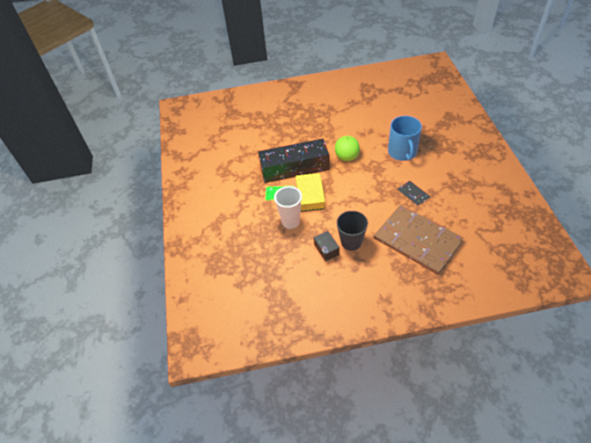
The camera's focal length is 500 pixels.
the book @ (419, 239) distance from viewpoint = 135 centimeters.
measured depth of the surface at (454, 250) = 132 centimeters.
the box @ (326, 246) observed depth = 132 centimeters.
the mug @ (404, 143) distance from viewpoint = 149 centimeters.
